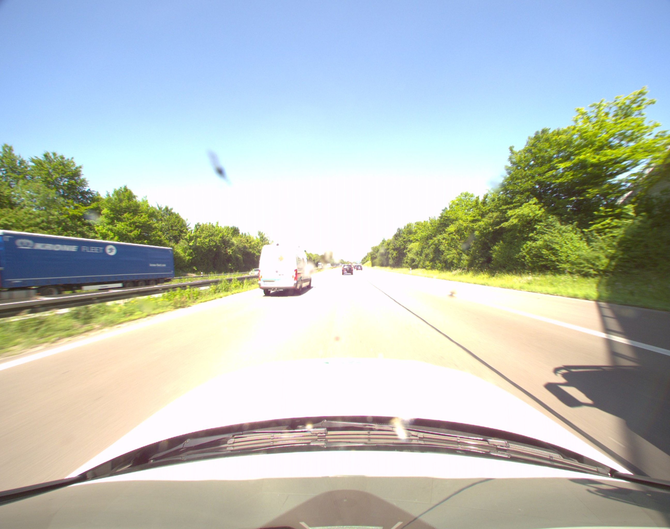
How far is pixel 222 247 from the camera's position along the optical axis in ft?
196

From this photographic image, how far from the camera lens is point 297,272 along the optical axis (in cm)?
1240

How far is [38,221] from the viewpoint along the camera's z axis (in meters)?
25.9

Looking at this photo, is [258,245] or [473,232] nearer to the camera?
[473,232]

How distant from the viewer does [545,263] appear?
1724 centimetres

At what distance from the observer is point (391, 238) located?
258 ft

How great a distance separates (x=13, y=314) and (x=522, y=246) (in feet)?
82.4

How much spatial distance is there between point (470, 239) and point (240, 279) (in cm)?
2387

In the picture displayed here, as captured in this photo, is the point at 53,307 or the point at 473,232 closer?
the point at 53,307

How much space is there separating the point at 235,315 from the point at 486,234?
2426cm

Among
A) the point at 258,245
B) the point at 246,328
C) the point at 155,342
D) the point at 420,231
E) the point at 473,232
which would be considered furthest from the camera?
the point at 258,245

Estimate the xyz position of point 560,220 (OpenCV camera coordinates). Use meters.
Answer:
(14.79, -2.79, 16.78)

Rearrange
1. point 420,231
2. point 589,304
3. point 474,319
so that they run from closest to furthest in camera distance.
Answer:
point 474,319
point 589,304
point 420,231

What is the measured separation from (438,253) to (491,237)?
12.1m

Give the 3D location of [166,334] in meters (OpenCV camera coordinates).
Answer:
(-3.94, 1.60, 5.70)

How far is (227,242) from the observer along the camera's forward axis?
6065 centimetres

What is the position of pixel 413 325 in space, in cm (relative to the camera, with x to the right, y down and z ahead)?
(183, 153, 624)

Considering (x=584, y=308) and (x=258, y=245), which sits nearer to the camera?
(x=584, y=308)

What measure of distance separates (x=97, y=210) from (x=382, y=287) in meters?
40.1

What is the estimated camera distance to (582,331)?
552 cm

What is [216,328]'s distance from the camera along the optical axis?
6.15m

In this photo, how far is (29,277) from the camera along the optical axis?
1480 cm

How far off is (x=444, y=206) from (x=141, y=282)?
37.7m
